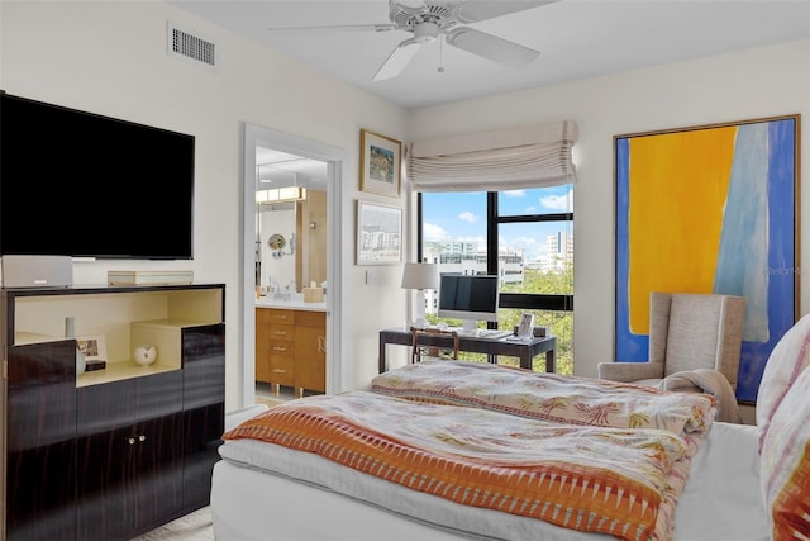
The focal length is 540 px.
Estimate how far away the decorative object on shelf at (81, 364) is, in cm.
234.2
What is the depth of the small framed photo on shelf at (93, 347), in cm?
252.3
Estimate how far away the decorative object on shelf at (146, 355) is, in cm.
262.1
